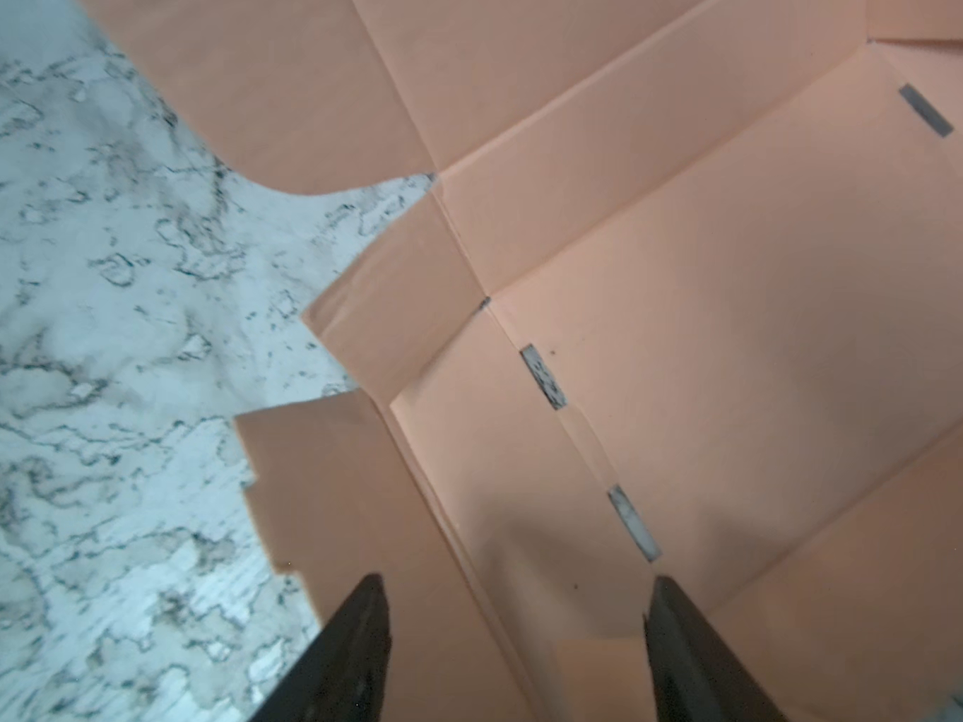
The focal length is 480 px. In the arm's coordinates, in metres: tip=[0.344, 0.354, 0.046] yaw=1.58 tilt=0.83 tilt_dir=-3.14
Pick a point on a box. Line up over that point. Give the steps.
Box: pixel (759, 331)
Spot straight below the gripper: (524, 590)
Gap right in the image: about 0.071 m
Gap up in the image: about 0.066 m
Image right, in the arm's axes = (cos(yaw), sin(yaw)) = (cos(1.58), sin(1.58)) = (-0.009, 1.000)
Image up, in the arm's axes = (-sin(yaw), cos(yaw)) = (-1.000, -0.009)
Move = gap right * image right + gap up * image up = 0.071 * (-0.009, 1.000) + 0.066 * (-1.000, -0.009) = (-0.067, 0.070) m
Goal = tip + move = (0.344, 0.354) + (-0.067, 0.070) = (0.277, 0.424) m
Distance to move = sqrt((-0.067)^2 + 0.070^2) = 0.097 m
Lined up before moving (within 0.02 m)? 0.097 >= 0.02, so no
